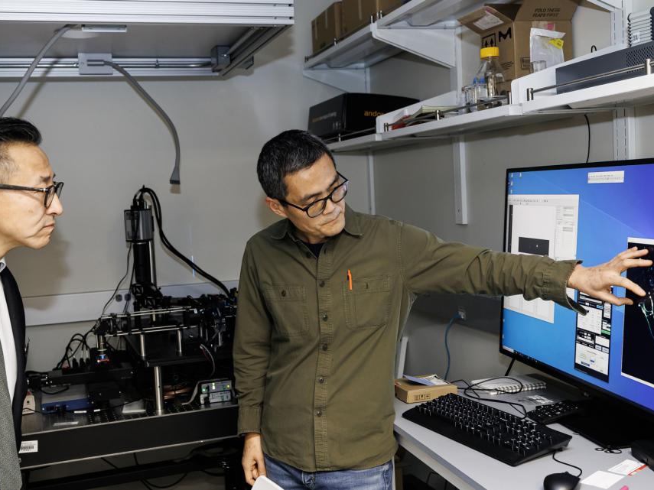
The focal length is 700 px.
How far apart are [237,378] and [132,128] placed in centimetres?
156

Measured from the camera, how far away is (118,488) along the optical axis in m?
3.00

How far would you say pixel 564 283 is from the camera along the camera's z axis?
1.40 metres

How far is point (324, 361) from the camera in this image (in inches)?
64.8

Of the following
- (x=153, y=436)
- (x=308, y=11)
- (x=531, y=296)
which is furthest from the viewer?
(x=308, y=11)

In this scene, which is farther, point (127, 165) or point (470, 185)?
point (127, 165)

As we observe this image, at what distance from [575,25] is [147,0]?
1.22 meters

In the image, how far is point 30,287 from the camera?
113 inches

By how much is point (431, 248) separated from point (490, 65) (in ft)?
1.99

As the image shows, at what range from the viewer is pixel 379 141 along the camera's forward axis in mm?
2506

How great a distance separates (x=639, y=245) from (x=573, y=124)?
581 mm

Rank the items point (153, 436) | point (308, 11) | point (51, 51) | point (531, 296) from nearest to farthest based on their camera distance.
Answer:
point (531, 296)
point (153, 436)
point (51, 51)
point (308, 11)

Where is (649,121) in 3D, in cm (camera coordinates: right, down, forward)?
(76, -29, 169)

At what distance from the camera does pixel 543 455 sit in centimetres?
150

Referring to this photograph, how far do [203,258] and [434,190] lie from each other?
1.07m

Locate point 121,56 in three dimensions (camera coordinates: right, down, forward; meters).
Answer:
(-0.85, -0.78, 2.84)

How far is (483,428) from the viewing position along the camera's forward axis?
1612mm

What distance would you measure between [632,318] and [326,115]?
1716 mm

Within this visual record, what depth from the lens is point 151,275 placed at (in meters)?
2.94

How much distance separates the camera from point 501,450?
4.96 feet

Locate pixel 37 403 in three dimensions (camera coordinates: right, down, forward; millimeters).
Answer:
(-1019, 558, 2415)

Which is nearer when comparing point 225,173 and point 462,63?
point 462,63

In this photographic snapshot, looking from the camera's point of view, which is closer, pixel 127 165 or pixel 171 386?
pixel 171 386
